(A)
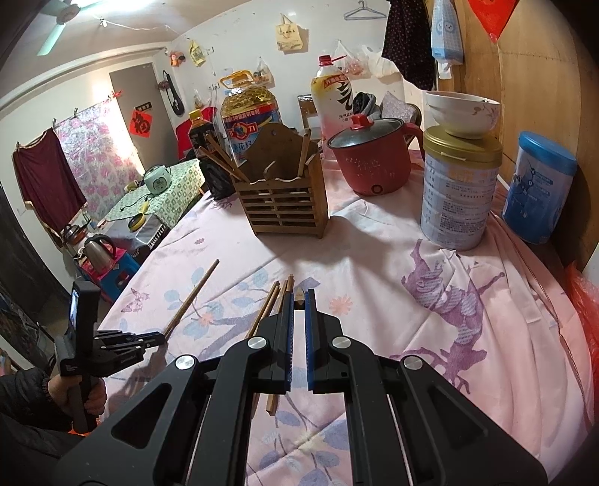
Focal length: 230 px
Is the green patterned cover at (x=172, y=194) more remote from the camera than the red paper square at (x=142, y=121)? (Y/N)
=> N
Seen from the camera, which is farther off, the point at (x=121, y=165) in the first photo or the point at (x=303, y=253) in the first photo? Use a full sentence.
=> Between the point at (x=121, y=165) in the first photo and the point at (x=303, y=253) in the first photo, the more distant from the lens is the point at (x=121, y=165) in the first photo.
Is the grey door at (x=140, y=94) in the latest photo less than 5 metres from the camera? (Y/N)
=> Y
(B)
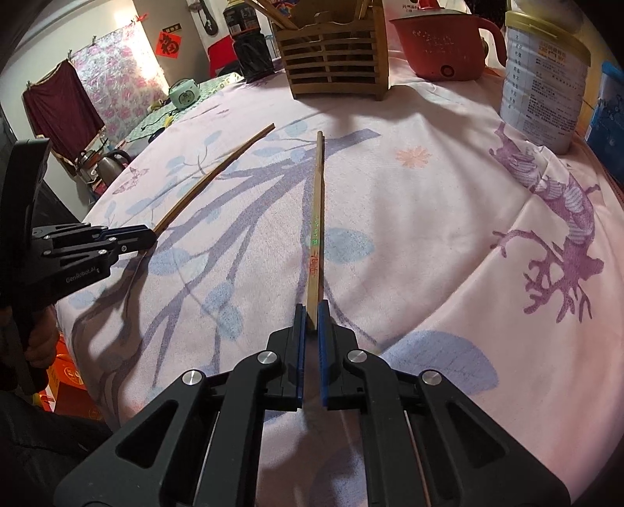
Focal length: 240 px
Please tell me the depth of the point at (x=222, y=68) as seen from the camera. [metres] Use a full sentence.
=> In this image, the depth of the point at (x=222, y=68) is roughly 1.94 metres.
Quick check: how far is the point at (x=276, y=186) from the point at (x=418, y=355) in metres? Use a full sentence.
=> A straight line from the point at (x=276, y=186) to the point at (x=418, y=355) would be 0.16 metres long.
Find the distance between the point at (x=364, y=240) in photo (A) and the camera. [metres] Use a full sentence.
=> As far as I can tell, the point at (x=364, y=240) in photo (A) is 0.38 metres from the camera.
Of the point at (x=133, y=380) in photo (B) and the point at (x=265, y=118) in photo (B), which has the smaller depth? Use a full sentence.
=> For the point at (x=133, y=380) in photo (B) versus the point at (x=265, y=118) in photo (B), closer to the camera is the point at (x=133, y=380) in photo (B).
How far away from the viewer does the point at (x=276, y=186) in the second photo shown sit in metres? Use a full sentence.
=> The depth at the point at (x=276, y=186) in the second photo shown is 0.20 metres.
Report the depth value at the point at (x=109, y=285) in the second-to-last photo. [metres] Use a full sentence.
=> The point at (x=109, y=285) in the second-to-last photo is at a depth of 1.04 metres.
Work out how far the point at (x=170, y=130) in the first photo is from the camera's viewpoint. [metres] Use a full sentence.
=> The estimated depth of the point at (x=170, y=130) in the first photo from the camera is 2.58 metres.
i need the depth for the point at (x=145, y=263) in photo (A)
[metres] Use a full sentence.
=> As far as I can tell, the point at (x=145, y=263) in photo (A) is 0.45 metres from the camera.
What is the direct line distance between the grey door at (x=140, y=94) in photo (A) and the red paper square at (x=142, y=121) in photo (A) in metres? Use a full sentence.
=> distance from the grey door at (x=140, y=94) in photo (A) to the red paper square at (x=142, y=121) in photo (A) is roughly 0.41 metres
